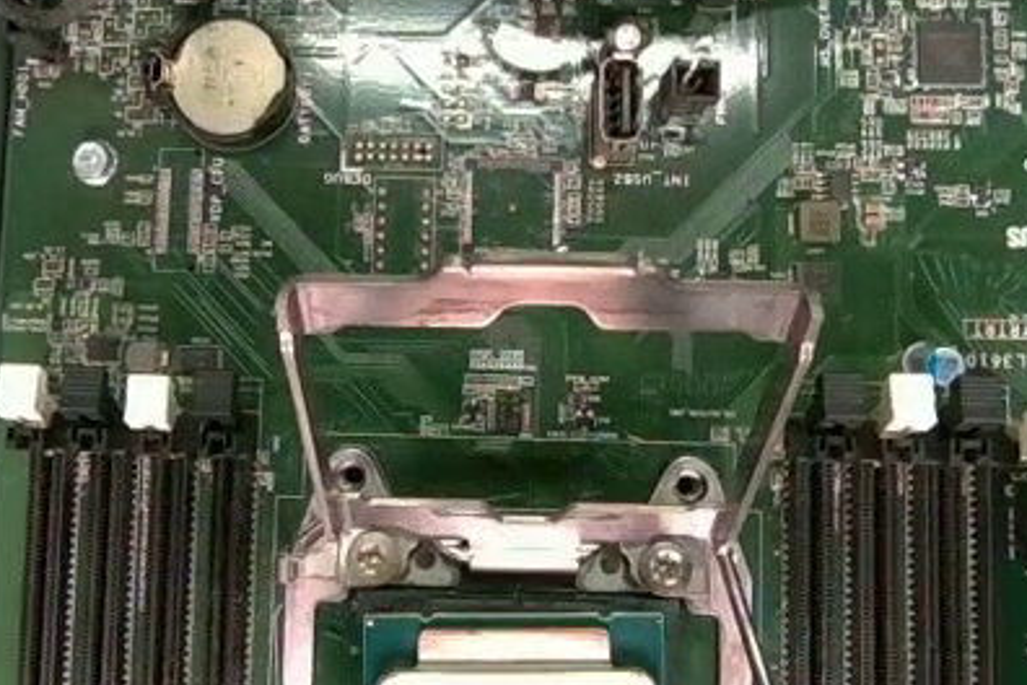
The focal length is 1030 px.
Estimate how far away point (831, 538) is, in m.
0.164
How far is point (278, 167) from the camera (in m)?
0.177
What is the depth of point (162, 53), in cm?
17.6
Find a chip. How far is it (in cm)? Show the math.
Pixel: (945, 45)
Edges: (916, 53), (984, 53)
Apparent size = 984 - 916 = 68 px
Real size: about 1.1 cm
Depth = focal length * real size / apparent size = 1030 * 1.1 / 68 = 16.7 cm
